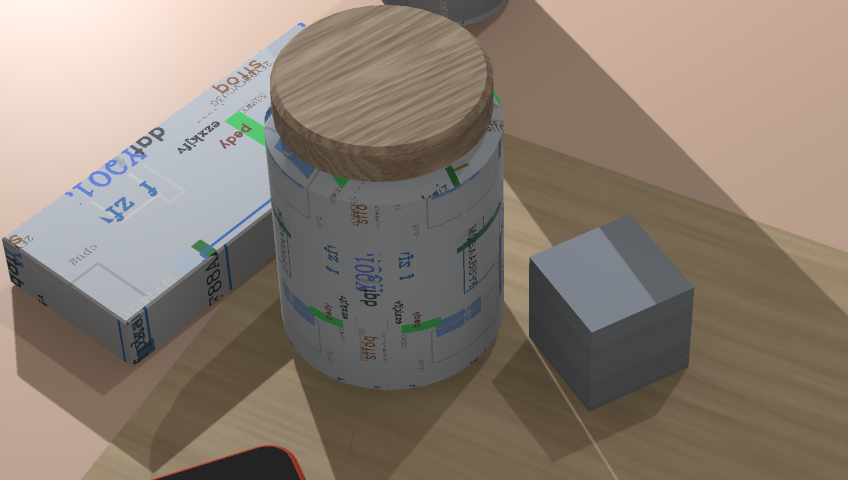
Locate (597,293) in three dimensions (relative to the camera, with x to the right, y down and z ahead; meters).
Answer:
(0.056, 0.017, 0.823)

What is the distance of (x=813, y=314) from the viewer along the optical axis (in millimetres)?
867

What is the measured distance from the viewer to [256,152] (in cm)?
89.7

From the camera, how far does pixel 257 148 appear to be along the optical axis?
35.38 inches

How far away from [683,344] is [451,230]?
0.320 feet

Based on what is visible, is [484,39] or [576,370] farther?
[484,39]

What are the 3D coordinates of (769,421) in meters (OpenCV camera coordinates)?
(0.114, 0.060, 0.834)

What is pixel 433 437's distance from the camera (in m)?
0.833

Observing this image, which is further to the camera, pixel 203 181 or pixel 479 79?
pixel 203 181

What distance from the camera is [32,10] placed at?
0.990m

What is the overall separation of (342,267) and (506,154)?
0.142 m

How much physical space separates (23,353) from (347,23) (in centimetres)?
16.5

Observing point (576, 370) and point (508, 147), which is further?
point (508, 147)

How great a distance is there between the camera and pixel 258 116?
0.910 metres

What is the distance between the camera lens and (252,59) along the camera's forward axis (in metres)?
0.932

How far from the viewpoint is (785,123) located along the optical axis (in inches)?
36.78

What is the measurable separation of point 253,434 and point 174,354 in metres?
0.046
